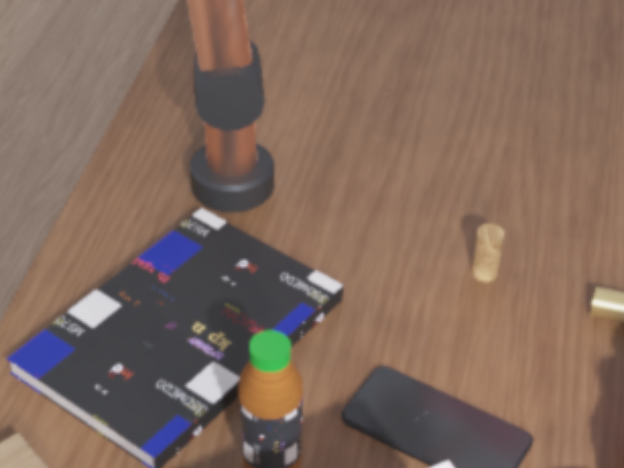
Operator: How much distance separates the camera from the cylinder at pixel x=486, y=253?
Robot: 1109 millimeters
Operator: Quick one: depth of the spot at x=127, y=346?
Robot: 1039 millimeters
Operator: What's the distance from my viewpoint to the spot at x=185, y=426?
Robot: 975 millimeters
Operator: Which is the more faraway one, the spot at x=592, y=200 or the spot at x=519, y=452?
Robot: the spot at x=592, y=200
